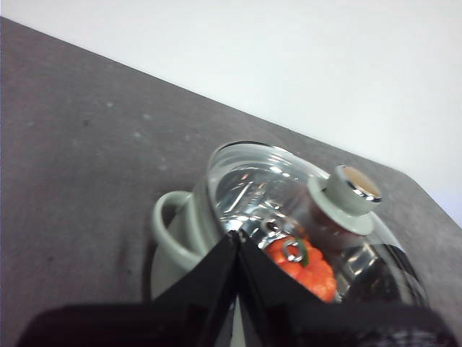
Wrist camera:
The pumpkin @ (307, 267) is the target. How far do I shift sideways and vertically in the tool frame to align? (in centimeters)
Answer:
6.7 cm right, then 11.9 cm down
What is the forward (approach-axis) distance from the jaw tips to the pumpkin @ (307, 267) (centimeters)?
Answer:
14.4 cm
